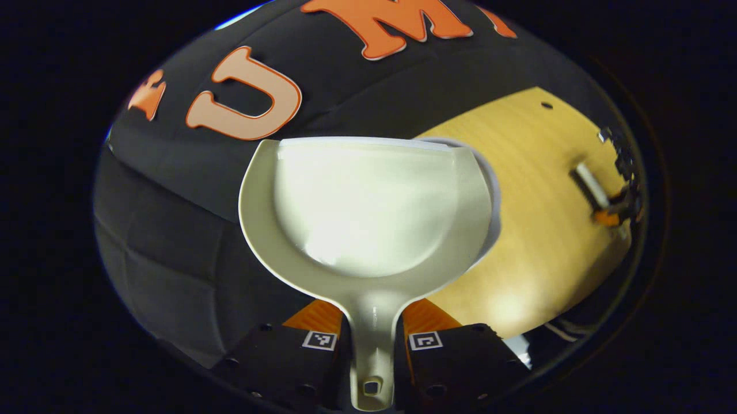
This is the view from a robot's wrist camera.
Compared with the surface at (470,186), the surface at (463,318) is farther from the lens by 7 inches.
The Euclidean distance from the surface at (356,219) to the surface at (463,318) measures 17 inches.
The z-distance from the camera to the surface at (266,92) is 13 inches.
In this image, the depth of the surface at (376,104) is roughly 18 inches.
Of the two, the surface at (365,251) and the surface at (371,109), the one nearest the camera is the surface at (365,251).
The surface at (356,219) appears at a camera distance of 6 inches.
